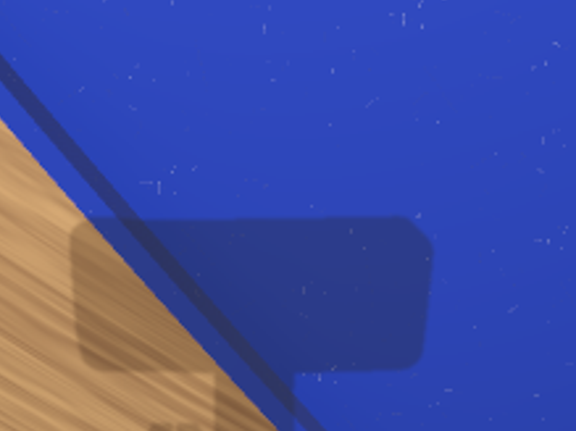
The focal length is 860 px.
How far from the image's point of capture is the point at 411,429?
23.5 cm

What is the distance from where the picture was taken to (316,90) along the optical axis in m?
0.190

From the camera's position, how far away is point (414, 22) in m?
0.183

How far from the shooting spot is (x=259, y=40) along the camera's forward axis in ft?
0.605

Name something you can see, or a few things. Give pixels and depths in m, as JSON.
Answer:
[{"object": "tray", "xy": [469, 35], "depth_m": 0.184}]

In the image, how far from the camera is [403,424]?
9.23 inches

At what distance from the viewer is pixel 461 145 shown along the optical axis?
0.196 m

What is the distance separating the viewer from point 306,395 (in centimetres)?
22.9
